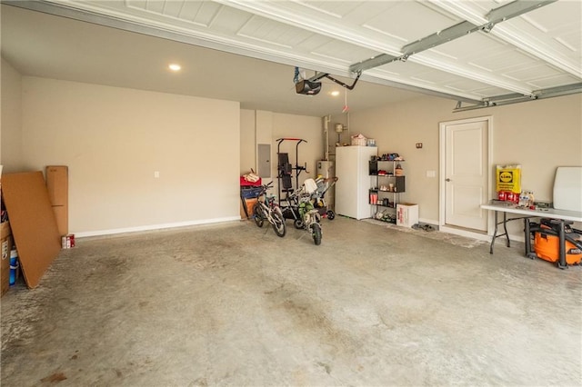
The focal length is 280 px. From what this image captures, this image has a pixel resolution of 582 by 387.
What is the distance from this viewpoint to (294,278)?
11.0 feet

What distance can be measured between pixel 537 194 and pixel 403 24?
3.92 m

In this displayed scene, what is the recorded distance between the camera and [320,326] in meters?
2.36

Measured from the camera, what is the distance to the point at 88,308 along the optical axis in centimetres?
268

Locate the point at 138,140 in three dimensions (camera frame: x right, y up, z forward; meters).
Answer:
(-3.01, 1.05, 5.59)

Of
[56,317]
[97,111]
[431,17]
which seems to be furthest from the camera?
[97,111]

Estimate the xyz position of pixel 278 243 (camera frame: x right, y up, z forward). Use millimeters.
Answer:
(-209, -859, 4812)

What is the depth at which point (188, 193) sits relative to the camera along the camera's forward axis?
617cm

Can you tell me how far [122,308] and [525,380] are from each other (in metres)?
3.19

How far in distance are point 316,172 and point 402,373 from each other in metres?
6.99

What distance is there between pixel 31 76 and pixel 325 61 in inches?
194

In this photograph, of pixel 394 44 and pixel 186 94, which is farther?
pixel 186 94

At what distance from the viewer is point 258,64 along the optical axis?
4.06 metres

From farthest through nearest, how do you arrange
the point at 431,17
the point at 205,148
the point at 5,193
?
the point at 205,148
the point at 5,193
the point at 431,17

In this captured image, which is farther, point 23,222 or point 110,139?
point 110,139

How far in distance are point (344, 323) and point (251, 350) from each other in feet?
2.67

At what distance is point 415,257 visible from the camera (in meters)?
4.12

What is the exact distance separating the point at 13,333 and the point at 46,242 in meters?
2.13

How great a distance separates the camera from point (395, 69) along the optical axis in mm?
3258

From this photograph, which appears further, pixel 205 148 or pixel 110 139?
pixel 205 148

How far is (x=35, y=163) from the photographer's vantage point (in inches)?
187

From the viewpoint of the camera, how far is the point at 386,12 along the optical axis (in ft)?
6.59

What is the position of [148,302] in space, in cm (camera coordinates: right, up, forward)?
(-141, -108, 280)
